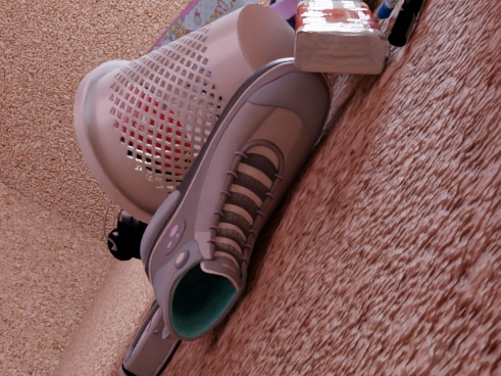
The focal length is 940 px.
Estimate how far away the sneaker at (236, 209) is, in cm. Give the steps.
Edge pixels: (294, 62), (164, 319)
True size across the line of sight ~ 24.8 cm
Apparent size = sqrt((294 - 164)**2 + (319 - 62)**2) = 288 px
Depth = focal length * true size / apparent size = 940 * 24.8 / 288 = 80.9 cm
